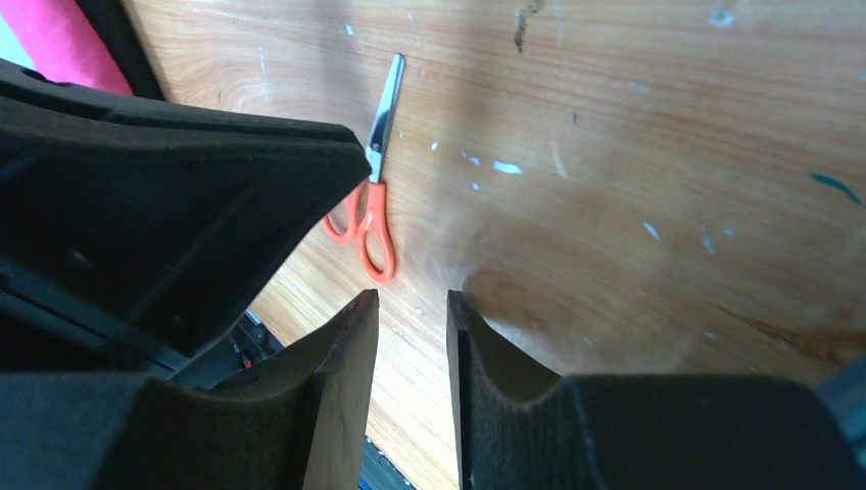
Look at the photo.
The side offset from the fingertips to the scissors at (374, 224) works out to 15 millimeters left.
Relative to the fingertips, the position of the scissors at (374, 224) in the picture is higher.
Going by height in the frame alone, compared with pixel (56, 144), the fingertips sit lower.
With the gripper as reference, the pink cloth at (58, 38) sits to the left.
